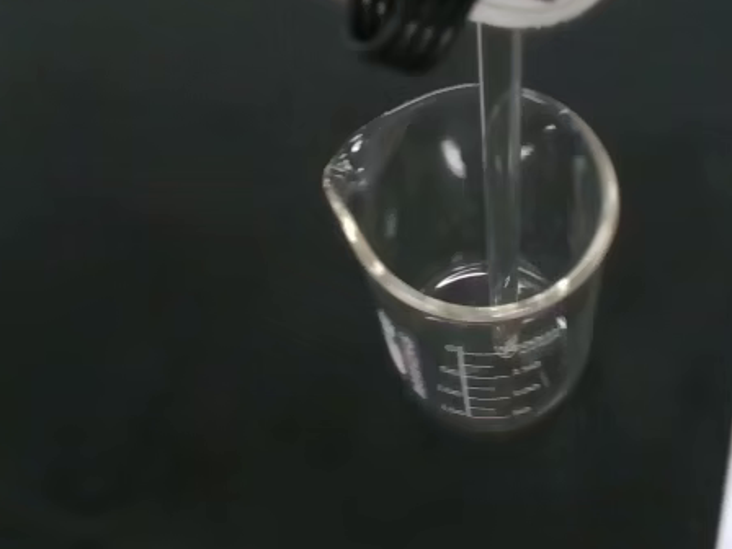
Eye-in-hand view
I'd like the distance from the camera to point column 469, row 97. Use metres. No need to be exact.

about 0.27 m

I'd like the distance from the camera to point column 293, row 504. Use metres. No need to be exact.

about 0.32 m

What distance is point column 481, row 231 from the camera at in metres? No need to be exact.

about 0.32 m

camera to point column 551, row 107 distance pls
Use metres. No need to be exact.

about 0.25 m

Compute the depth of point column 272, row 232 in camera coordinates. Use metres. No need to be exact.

about 0.36 m

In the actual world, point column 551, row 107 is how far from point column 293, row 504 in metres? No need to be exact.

about 0.15 m

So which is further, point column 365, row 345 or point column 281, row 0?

point column 281, row 0

